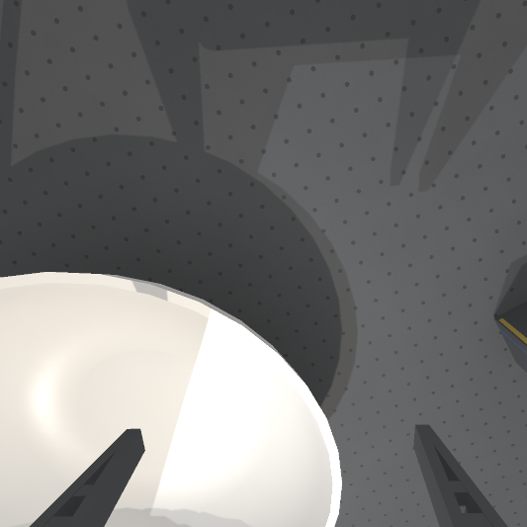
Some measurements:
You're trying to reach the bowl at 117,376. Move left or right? left
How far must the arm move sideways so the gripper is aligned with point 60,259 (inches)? left by 3.4
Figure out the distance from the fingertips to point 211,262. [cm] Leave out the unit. 7.2
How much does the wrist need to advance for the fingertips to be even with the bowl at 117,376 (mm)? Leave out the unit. 55
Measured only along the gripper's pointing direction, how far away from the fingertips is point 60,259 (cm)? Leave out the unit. 5.9
